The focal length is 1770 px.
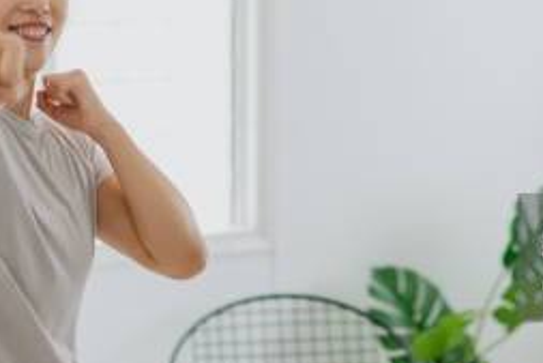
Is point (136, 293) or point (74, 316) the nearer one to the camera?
point (74, 316)

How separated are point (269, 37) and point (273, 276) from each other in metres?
0.58

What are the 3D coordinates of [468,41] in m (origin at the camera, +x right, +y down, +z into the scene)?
(0.51, -0.36, 4.57)

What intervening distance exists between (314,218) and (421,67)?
1.61 feet

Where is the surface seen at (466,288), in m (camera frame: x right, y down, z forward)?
(0.51, 0.28, 4.63)

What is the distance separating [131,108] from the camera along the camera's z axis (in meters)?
4.08

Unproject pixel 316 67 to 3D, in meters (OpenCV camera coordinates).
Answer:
(0.11, -0.28, 4.32)

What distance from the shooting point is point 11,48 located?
68.9 inches

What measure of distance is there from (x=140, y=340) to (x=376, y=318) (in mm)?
575

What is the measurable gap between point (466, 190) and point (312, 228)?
0.49 metres

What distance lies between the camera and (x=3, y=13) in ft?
6.92

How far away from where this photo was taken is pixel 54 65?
12.9 feet

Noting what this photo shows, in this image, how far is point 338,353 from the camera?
438 cm

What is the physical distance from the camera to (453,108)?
4.57 meters

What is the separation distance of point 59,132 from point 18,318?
0.27 m

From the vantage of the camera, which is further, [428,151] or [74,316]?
[428,151]

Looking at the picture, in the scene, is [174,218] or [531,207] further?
[531,207]

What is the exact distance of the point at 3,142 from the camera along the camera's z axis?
2.12m

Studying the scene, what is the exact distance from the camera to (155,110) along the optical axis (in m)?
4.12

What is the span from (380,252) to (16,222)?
245cm

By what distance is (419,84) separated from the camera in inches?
177
